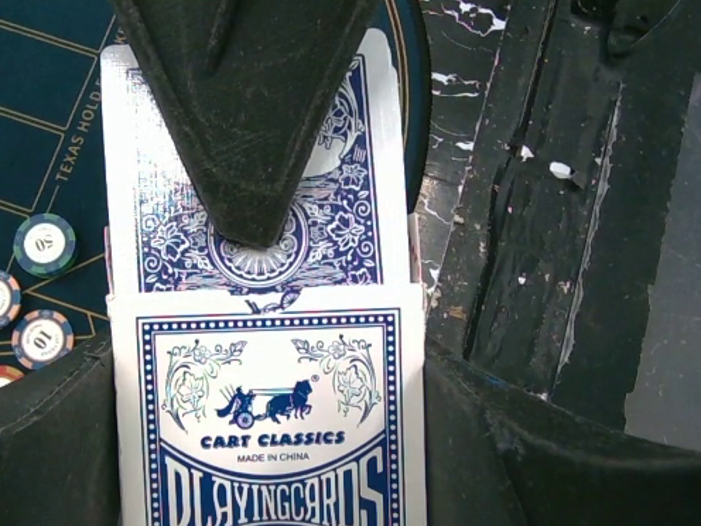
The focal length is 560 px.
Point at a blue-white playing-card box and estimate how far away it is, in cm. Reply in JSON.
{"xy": [273, 429], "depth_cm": 11.3}
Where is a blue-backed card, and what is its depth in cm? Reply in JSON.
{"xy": [345, 231], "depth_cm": 11.8}
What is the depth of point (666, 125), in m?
0.424
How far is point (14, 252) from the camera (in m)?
0.358
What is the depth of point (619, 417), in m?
0.385
